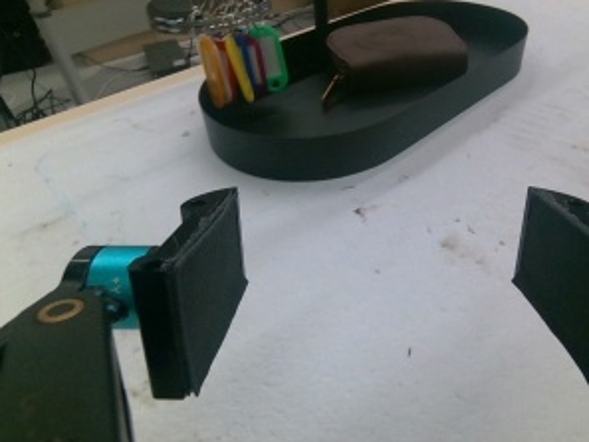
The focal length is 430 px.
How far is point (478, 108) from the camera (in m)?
0.318
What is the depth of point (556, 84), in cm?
34.1
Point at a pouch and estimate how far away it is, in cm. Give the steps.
Pixel: (399, 50)
Endpoints: (337, 65), (463, 39)
Size in the image = sqrt((463 - 337)^2 + (65 - 39)^2) = 129 px
Physical size: about 10.6 cm
Distance from the camera = focal length * physical size / size in the image = 430 * 10.6 / 129 = 35.3 cm
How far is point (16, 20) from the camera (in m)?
2.013
